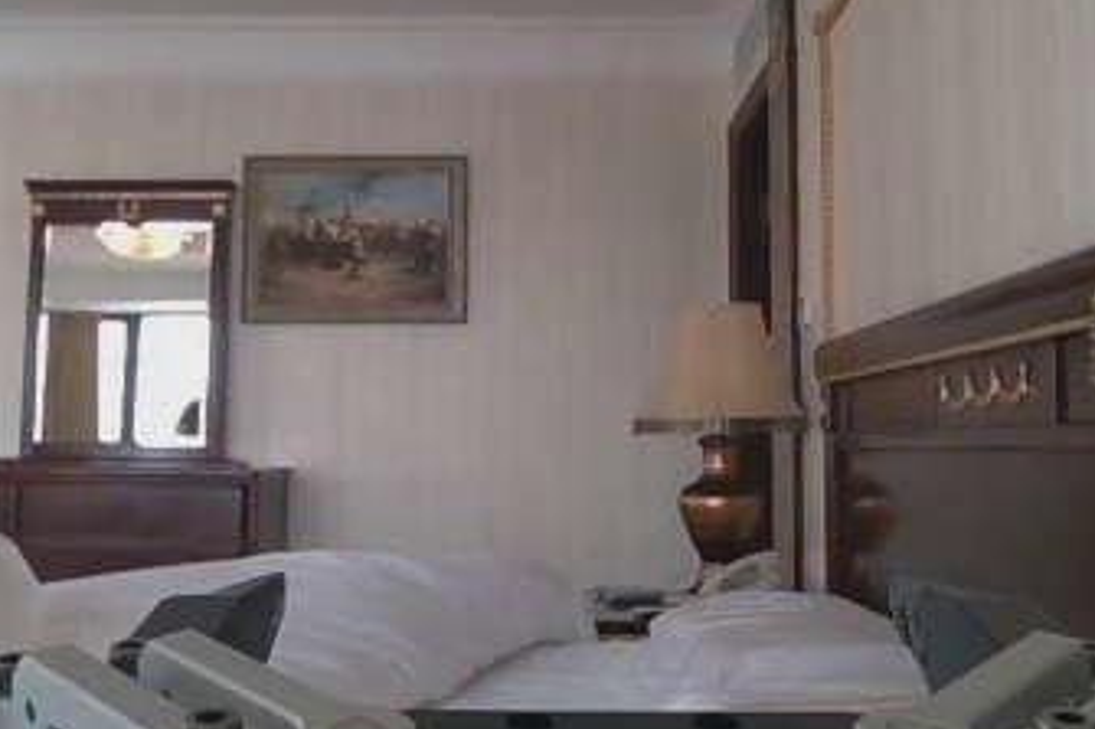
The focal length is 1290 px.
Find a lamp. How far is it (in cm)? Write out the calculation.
Pixel: (724, 380)
Endpoints: (677, 318), (764, 533)
Size in pixels = √((764 − 677)² + (533 − 318)²) = 232 px
Physical size ≈ 57.1 cm
Distance = focal length × physical size / size in pixels = 1290 × 57.1 / 232 = 317.5 cm
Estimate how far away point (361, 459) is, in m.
4.48
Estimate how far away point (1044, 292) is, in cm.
154.6
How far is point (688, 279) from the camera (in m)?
4.54
